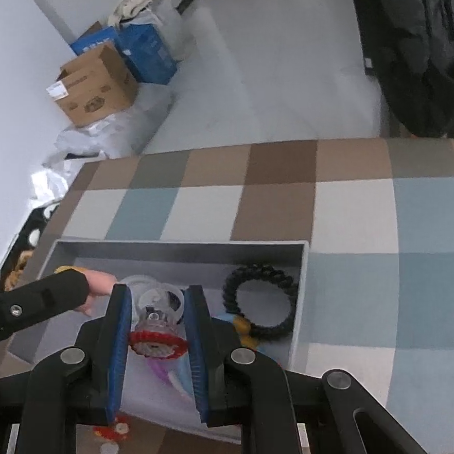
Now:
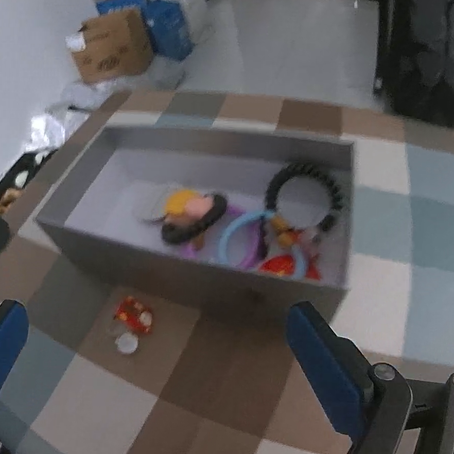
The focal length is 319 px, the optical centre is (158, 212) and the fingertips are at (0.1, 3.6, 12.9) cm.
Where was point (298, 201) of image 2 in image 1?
[262, 290]
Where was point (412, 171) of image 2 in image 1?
[401, 216]
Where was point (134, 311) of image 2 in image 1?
[110, 425]
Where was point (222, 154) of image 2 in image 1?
[174, 260]
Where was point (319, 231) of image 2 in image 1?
[278, 338]
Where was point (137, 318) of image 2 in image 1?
[114, 429]
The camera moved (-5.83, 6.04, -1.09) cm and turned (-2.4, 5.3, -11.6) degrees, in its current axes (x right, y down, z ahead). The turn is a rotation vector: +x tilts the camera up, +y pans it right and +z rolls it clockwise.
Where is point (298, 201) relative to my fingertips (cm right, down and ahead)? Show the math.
Match in image 1: (262, 290)
Lens distortion: too large to triangulate
Depth by eye ≈ 20.4 cm
Right of the camera ≈ 9.6 cm
Down from the camera ≈ -0.8 cm
From the fingertips = (right, down, depth) − fingertips = (9.6, -0.8, 20.4) − (0.1, 3.6, 12.9) = (9.5, -4.4, 7.5) cm
Between the fingers? no
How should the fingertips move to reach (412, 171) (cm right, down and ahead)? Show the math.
Match in image 1: (401, 216)
Lens distortion: too large to triangulate
Depth by eye ≈ 19.4 cm
Right of the camera ≈ 20.4 cm
Down from the camera ≈ -3.3 cm
From the fingertips = (right, down, depth) − fingertips = (20.4, -3.3, 19.4) − (0.1, 3.6, 12.9) = (20.3, -6.9, 6.5) cm
Between the fingers? no
